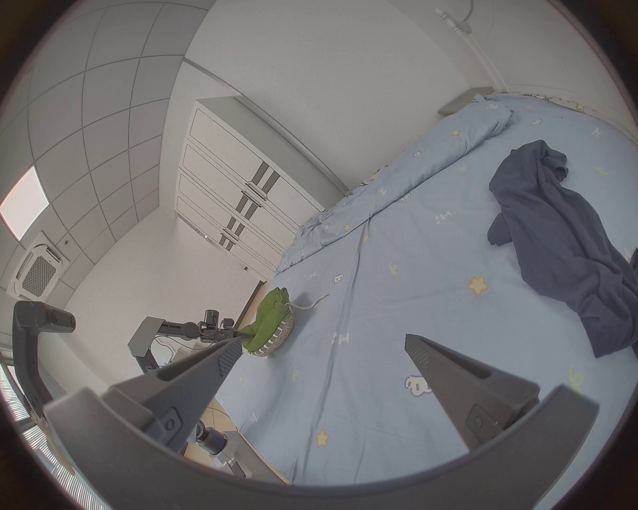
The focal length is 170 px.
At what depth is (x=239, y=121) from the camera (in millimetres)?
1171

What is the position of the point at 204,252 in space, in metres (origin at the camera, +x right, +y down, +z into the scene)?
(-2.393, -0.067, 3.229)

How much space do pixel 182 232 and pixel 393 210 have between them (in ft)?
13.08

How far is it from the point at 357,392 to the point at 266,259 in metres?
2.02

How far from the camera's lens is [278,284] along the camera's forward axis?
1.17 meters

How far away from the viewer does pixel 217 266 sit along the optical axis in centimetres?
329.9

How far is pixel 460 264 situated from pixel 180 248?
406.4 cm

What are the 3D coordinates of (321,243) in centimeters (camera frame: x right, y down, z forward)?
(1.5, -6.4, 95.8)

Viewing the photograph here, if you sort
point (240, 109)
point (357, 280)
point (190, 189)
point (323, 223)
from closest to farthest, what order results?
point (357, 280) → point (323, 223) → point (240, 109) → point (190, 189)

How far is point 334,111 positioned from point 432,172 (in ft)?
4.04

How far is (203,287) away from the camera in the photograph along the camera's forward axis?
9.810 ft

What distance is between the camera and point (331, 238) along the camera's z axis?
2.968 feet

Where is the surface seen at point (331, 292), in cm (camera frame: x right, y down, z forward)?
(4.7, 13.1, 60.2)

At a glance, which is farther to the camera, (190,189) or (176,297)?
(176,297)

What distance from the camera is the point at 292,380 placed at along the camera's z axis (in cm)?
43.9

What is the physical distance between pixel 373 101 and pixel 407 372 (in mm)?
1757

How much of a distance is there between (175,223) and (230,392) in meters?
3.76

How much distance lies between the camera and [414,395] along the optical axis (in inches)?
8.15

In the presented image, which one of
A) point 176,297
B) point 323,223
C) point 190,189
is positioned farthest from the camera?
point 176,297

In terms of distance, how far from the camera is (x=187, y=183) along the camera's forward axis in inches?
62.13

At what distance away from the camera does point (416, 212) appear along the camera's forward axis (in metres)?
0.51

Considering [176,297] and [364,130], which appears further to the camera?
[176,297]

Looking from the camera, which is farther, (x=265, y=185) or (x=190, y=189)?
(x=190, y=189)
